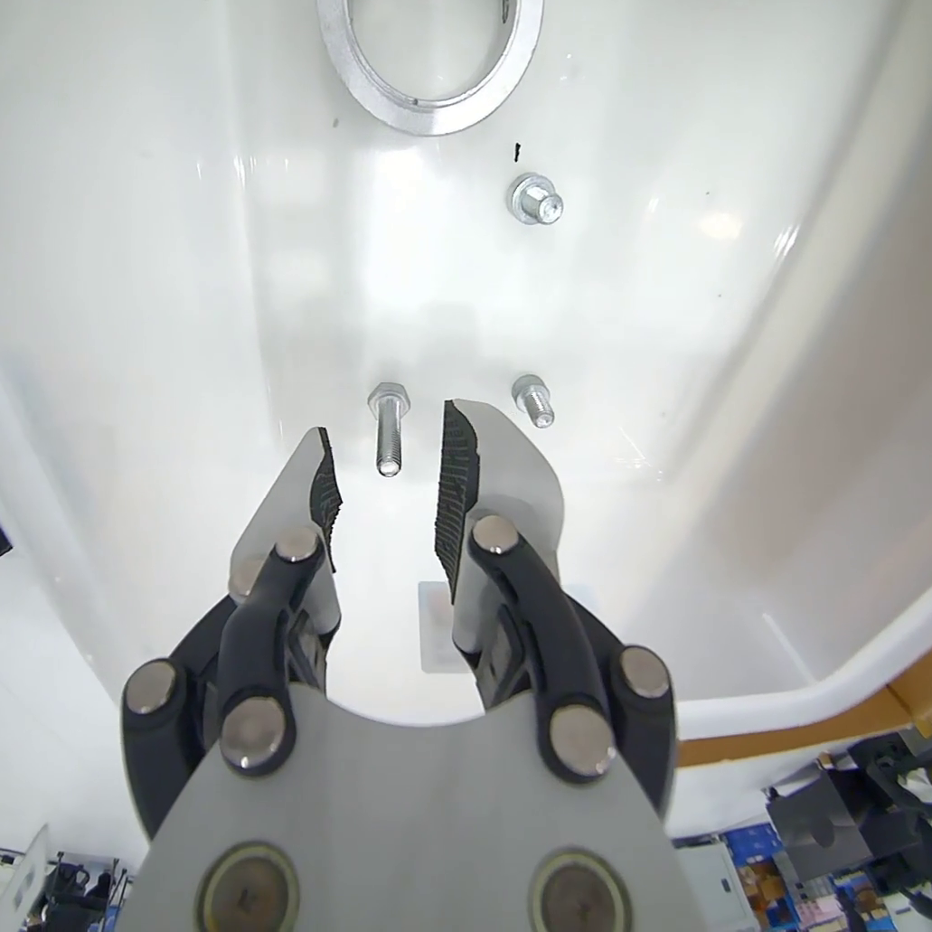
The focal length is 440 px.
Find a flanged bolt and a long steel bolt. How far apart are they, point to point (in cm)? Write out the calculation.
Flanged bolt: pixel (535, 199), depth ≈ 11.8 cm
Long steel bolt: pixel (389, 429), depth ≈ 14.3 cm
Offset in the image plane ≈ 7.7 cm
Depth offset = 14.3 - 11.8 = 2.5 cm
Total distance = √(offset in the image plane² + depth offset²) = √(7.7² + 2.5²) = 8.1 cm
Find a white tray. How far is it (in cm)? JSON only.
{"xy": [780, 356], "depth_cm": 15.6}
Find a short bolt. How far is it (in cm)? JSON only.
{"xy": [531, 401], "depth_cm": 15.2}
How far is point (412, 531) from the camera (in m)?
0.203
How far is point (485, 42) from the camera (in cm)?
10.1
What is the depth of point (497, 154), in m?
0.116
